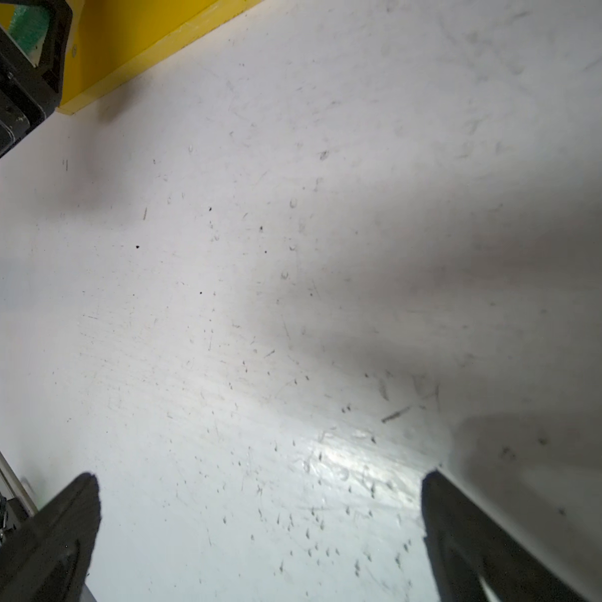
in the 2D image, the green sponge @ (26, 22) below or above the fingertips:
above
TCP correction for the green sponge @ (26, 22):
left: 13 cm; up: 13 cm
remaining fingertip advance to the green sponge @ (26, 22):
17 cm
